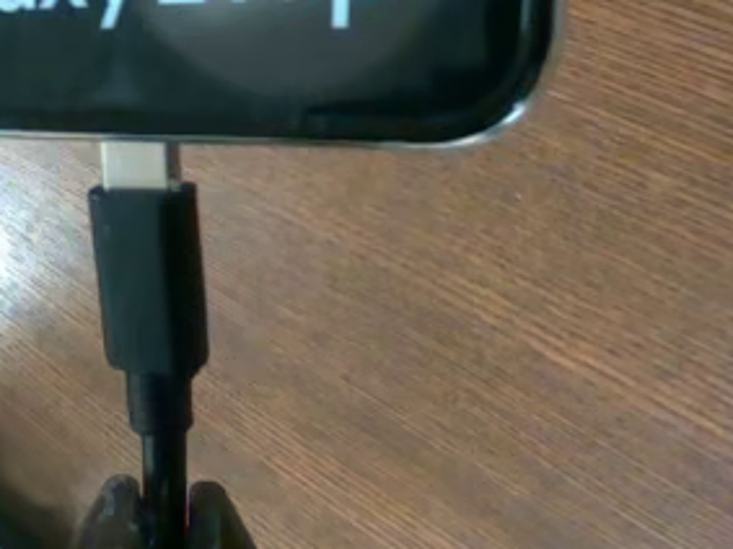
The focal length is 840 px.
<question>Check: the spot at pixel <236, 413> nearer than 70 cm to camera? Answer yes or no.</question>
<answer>yes</answer>
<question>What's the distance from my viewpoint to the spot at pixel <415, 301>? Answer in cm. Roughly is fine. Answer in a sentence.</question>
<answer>By my estimate, the spot at pixel <415, 301> is 27 cm from the camera.</answer>
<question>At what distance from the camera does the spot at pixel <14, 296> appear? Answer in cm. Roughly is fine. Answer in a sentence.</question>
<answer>The camera sees the spot at pixel <14, 296> at a depth of 32 cm.</answer>
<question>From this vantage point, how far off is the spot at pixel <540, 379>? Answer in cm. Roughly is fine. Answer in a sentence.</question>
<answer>The camera is separated from the spot at pixel <540, 379> by 26 cm.</answer>
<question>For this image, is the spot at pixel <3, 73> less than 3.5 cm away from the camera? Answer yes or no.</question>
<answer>no</answer>
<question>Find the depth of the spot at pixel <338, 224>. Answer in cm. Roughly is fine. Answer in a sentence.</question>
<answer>Measured from the camera, the spot at pixel <338, 224> is 28 cm away.</answer>
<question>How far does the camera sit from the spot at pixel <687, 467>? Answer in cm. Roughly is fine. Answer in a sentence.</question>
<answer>The camera sees the spot at pixel <687, 467> at a depth of 25 cm.</answer>
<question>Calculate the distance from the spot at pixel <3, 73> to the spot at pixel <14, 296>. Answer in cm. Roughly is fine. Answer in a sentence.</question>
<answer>The vector from the spot at pixel <3, 73> to the spot at pixel <14, 296> has a length of 27 cm.</answer>
